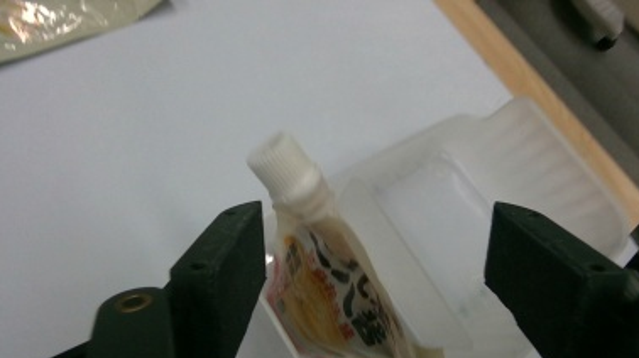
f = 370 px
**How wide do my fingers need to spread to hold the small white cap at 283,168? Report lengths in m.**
I'd estimate 0.017 meters.

